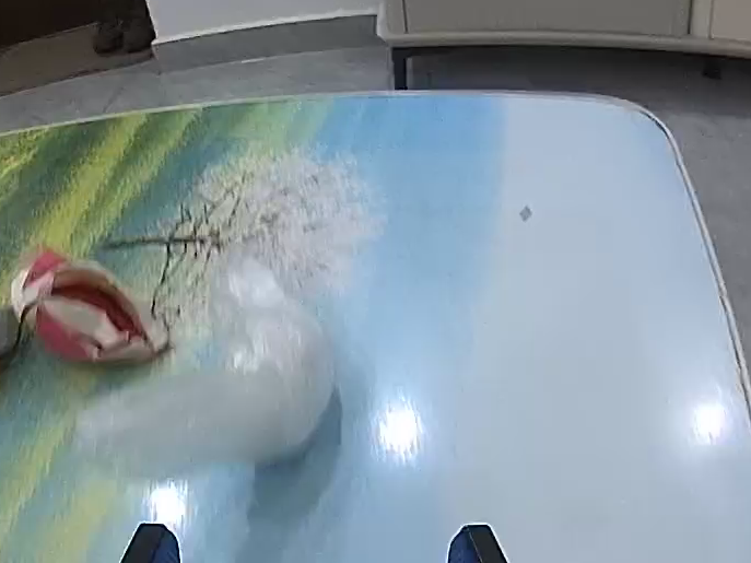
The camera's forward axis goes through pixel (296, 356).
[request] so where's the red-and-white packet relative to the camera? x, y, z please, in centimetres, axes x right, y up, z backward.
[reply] (-7.5, 1.7, -22.0)
